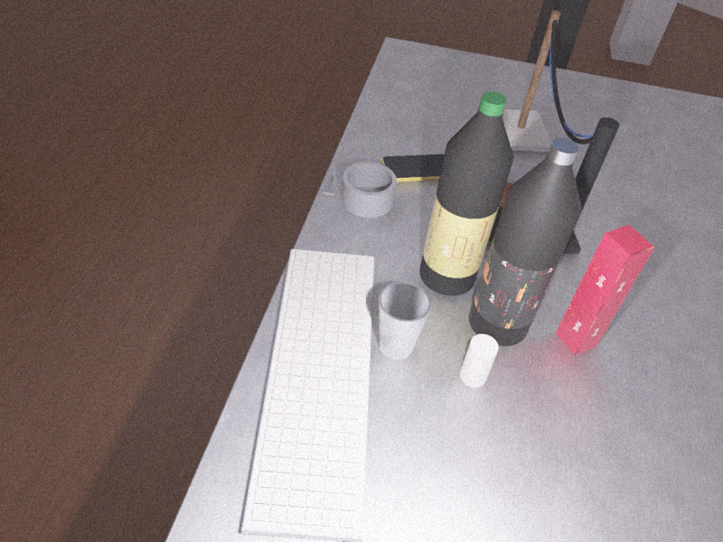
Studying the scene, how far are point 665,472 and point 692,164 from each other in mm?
720

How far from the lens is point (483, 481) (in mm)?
747

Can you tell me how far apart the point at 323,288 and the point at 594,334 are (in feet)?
1.266

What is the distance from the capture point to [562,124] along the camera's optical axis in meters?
1.048

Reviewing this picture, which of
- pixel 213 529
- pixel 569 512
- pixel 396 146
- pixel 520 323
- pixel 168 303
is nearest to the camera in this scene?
pixel 213 529

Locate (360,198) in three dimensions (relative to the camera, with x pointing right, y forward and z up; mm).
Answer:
(-2, 1032, 120)

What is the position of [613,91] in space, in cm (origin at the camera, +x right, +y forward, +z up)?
(57.3, 142.9, 40.8)

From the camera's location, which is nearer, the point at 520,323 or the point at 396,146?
the point at 520,323

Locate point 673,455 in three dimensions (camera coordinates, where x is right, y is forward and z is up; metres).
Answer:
(0.394, 0.793, -0.233)

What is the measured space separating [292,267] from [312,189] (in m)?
1.251

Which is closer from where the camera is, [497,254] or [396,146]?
[497,254]

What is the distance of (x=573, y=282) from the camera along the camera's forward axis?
0.993m

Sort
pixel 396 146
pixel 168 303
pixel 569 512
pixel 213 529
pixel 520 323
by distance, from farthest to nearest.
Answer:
pixel 168 303 > pixel 396 146 > pixel 520 323 > pixel 569 512 > pixel 213 529

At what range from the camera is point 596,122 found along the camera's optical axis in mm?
1331

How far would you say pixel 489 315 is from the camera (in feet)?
2.825

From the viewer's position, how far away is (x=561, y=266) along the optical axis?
101.6cm

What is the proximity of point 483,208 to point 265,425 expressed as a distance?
1.288 ft

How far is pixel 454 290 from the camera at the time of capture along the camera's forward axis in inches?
37.09

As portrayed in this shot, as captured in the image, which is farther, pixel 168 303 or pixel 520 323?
pixel 168 303

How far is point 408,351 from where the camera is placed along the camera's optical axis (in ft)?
2.798

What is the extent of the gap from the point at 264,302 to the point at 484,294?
1044 mm

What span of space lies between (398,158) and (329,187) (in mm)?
153

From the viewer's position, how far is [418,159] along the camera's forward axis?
117.2cm
